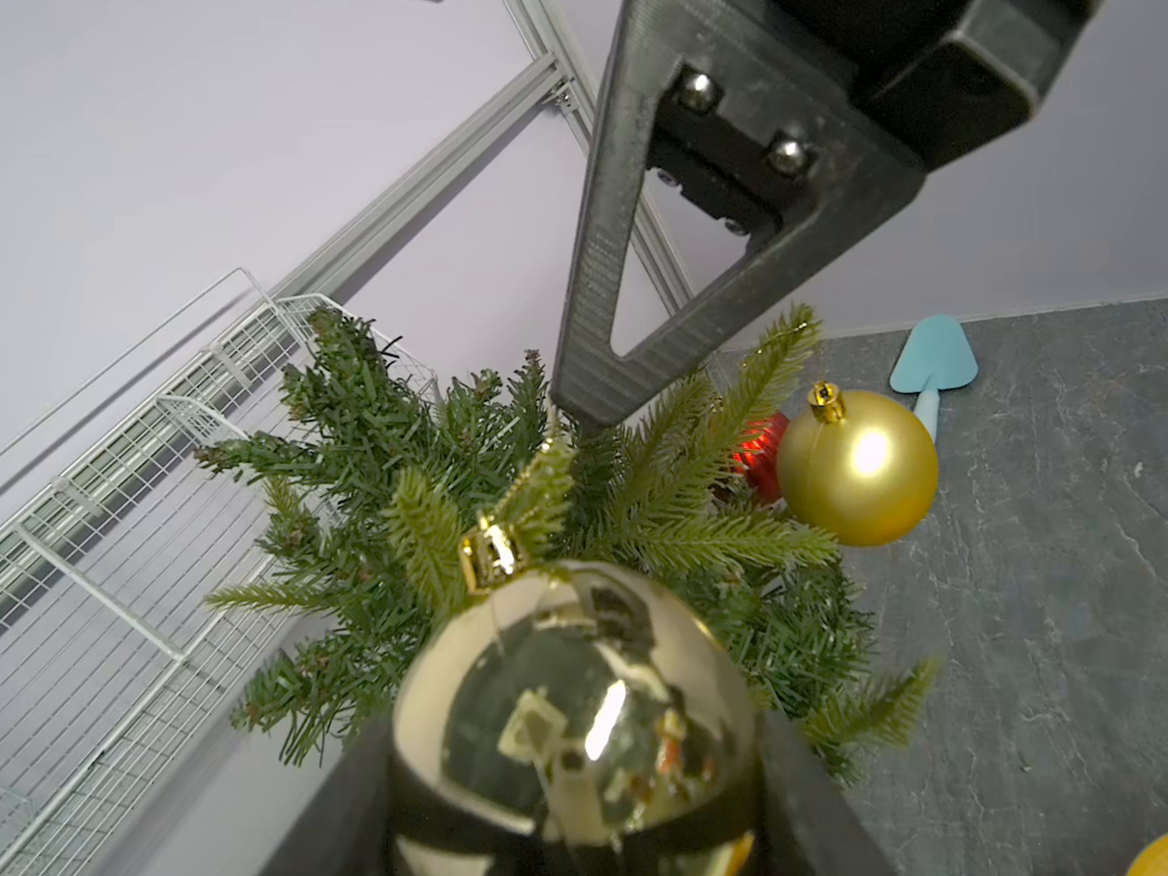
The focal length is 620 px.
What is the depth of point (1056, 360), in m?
0.538
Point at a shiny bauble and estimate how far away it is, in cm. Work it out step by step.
Pixel: (855, 449)
Endpoints: (826, 529), (893, 401)
Size in the image = √((893 - 826)² + (529 - 401)²) = 144 px
Real size ≈ 5.1 cm
Depth = focal length · real size / size in the image = 620 · 5.1 / 144 = 22.0 cm
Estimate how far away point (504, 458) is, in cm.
25.6
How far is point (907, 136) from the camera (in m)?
0.108
